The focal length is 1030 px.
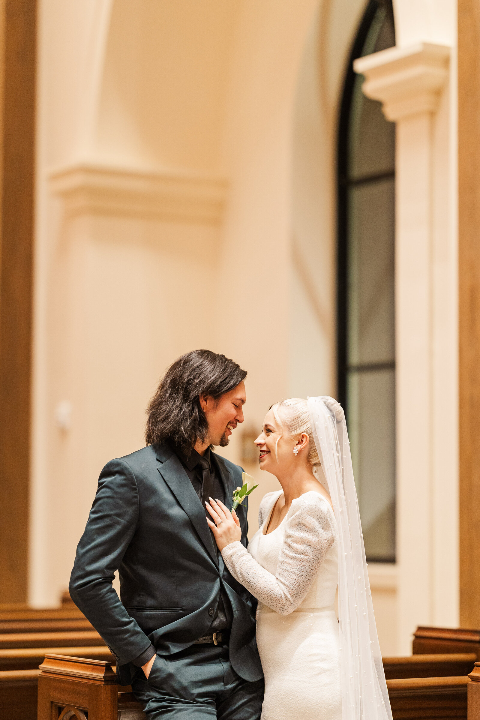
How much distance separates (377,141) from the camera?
8.22m

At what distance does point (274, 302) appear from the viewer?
7.95 metres

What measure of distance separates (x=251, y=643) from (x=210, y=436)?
2.31 feet

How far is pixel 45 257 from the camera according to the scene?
8969 mm

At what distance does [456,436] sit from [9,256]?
4.41 m

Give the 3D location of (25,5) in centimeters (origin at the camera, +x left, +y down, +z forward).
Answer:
(182, -301, 870)

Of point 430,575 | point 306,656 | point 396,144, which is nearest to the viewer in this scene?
point 306,656

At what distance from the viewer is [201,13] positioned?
841 cm

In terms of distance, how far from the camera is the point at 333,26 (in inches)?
315

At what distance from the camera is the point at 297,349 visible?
782 centimetres

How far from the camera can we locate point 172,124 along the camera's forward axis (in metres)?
8.67

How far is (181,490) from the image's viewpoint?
3.24m

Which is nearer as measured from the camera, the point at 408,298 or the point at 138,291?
the point at 408,298

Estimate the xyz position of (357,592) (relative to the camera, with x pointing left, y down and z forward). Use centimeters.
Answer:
(-38, 76, 336)

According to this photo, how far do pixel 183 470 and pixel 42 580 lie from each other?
5.84 m

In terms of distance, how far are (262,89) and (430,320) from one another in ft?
10.3

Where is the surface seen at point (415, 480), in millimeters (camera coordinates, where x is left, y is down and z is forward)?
(-1002, 687, 5871)

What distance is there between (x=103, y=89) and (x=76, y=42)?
25.8 inches

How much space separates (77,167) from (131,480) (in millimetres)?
5516

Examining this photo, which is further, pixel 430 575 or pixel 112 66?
pixel 112 66

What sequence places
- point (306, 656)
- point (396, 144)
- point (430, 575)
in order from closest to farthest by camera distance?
point (306, 656) → point (430, 575) → point (396, 144)

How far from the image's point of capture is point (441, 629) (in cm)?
459
